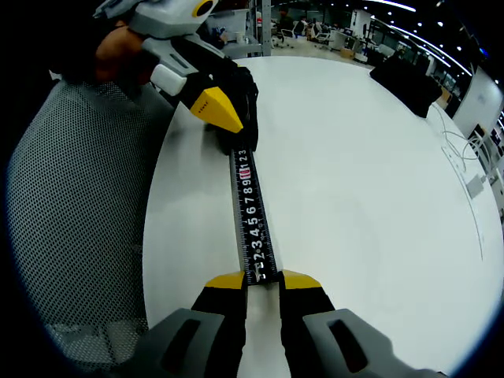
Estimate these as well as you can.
viewer distance to the black tape measure - 13.1 cm
width across the black tape measure - 2.5 cm
